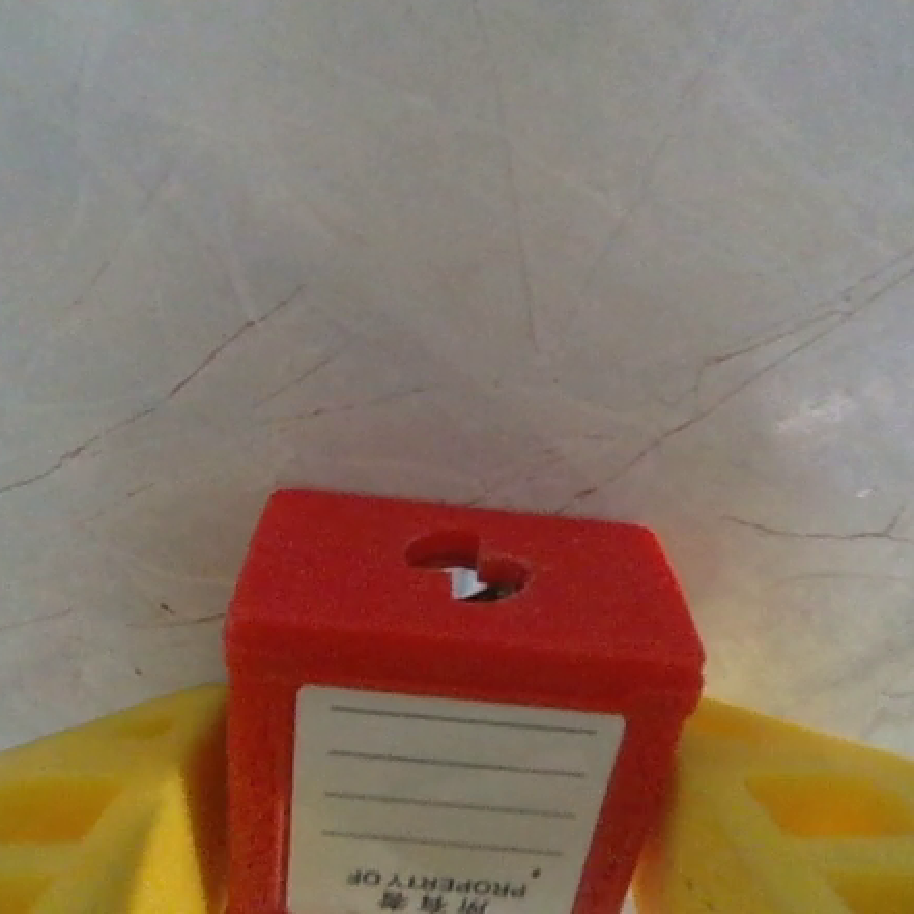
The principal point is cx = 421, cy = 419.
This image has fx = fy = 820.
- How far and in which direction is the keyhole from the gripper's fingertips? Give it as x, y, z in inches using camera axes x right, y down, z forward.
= (0.2, -0.8, -0.7)
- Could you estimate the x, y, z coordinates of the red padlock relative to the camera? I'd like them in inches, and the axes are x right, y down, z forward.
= (0.1, 0.8, 2.5)
